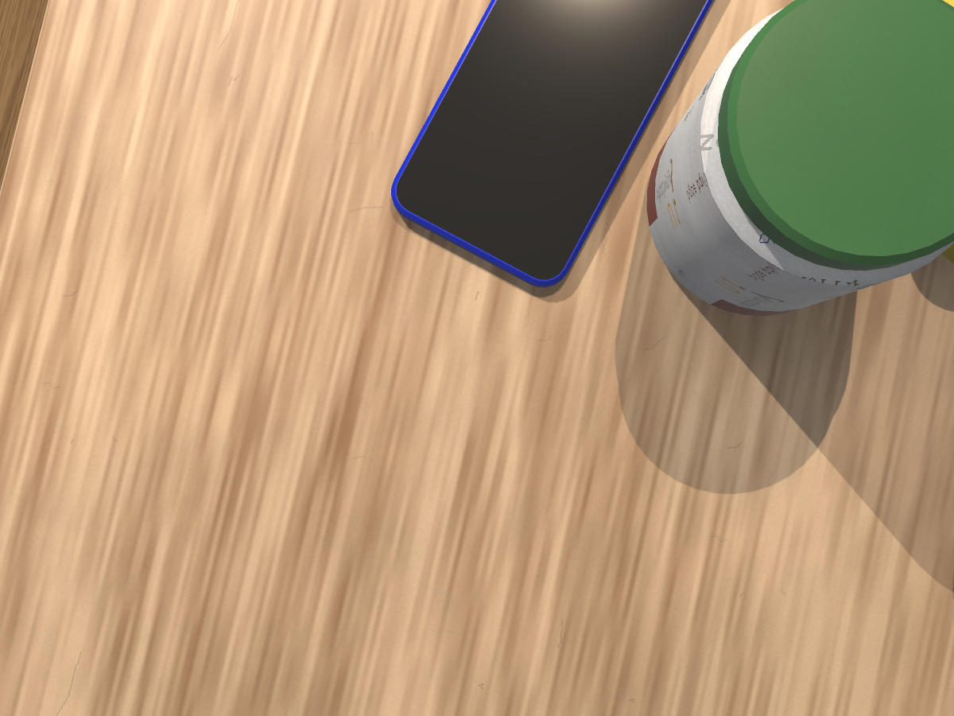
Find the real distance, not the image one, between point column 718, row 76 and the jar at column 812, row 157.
Roughly 38 mm.
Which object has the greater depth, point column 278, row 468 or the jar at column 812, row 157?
Point column 278, row 468.
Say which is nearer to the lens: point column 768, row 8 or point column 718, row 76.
Point column 718, row 76.
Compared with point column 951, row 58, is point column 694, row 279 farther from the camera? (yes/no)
Yes.
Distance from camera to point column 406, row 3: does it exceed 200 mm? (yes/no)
Yes.
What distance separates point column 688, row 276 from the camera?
Roughly 375 mm.
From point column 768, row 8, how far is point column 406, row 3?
Roughly 133 mm.
